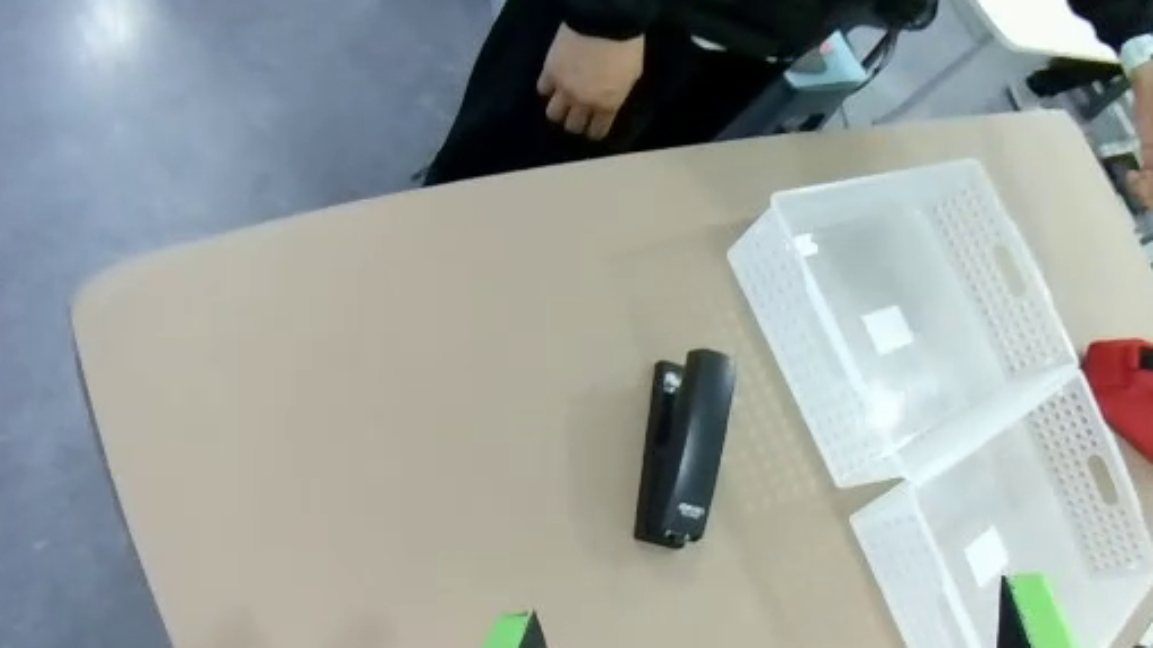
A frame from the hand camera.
direction to move the red pouch to reach the black stapler, left or right: left
toward the red pouch, the camera-relative depth direction for the black stapler: farther
